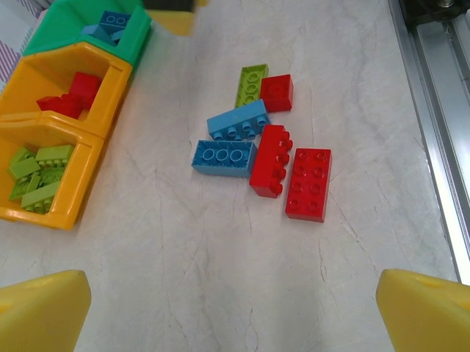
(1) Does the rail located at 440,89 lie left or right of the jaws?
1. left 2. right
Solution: 2
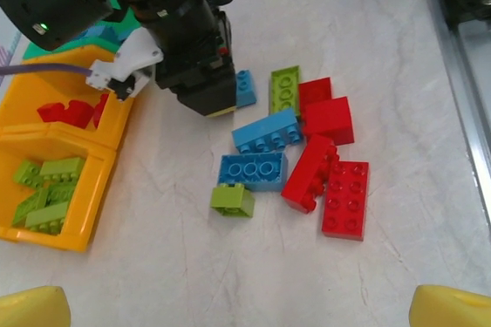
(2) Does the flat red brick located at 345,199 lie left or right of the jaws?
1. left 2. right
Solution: 2
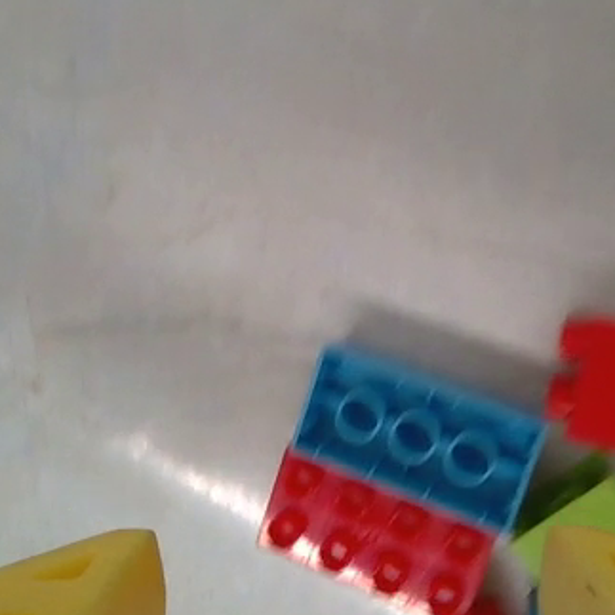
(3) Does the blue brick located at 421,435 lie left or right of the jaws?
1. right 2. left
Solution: 1
